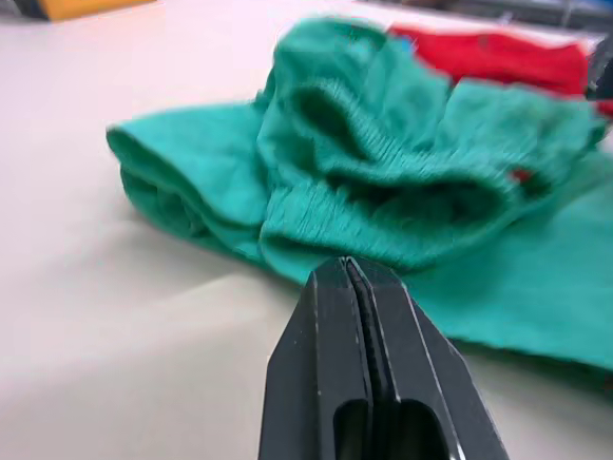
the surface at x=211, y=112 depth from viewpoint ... 0.179 m
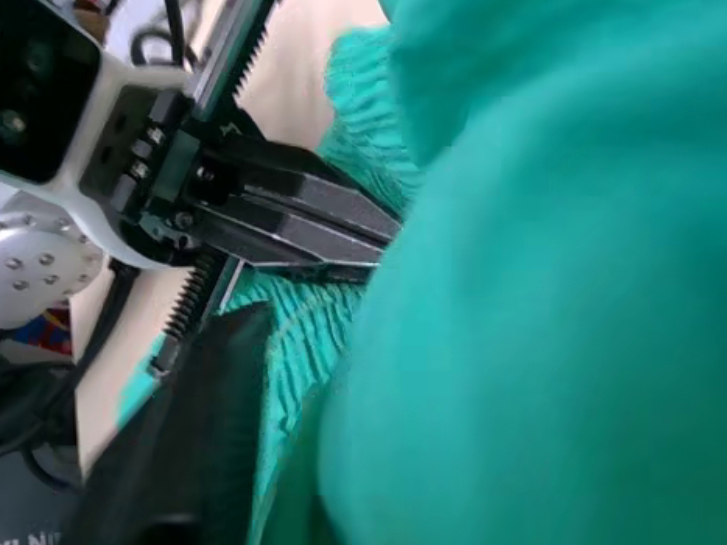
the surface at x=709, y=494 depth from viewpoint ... 0.069 m
